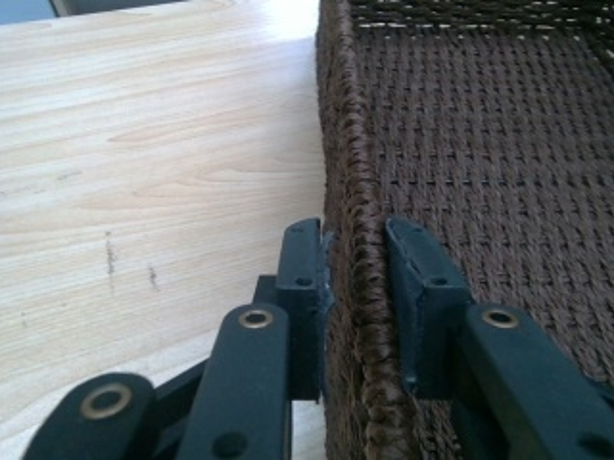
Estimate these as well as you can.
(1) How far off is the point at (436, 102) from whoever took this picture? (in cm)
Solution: 31.7 cm.
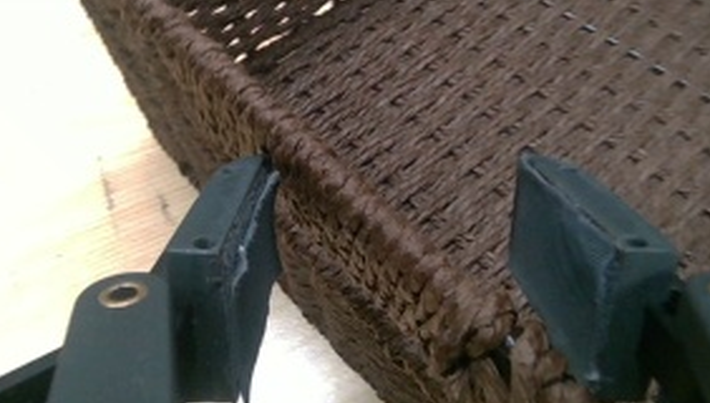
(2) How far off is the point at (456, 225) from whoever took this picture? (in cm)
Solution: 20.9 cm.
